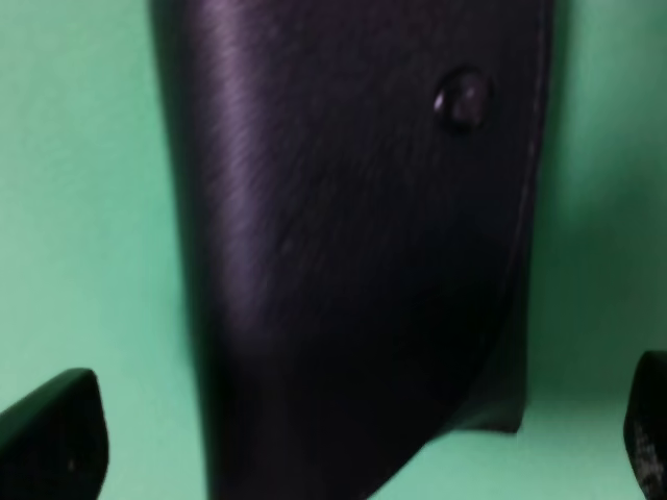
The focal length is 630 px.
Q: Estimate, in the real 3D scene, the distance from the point at x=484, y=472 to the point at x=56, y=385. (Unit: millimeters)
A: 109 mm
Q: Of the point at x=56, y=385 and the point at x=587, y=157, which has the smaller depth?
A: The point at x=56, y=385
Q: Determine whether the point at x=484, y=472 is positioned farther from the camera than the point at x=560, y=154. Return a boolean.
A: True
Q: What depth would a depth sensor at the camera report for the point at x=80, y=216? (Unit: millimeters)
A: 144 mm
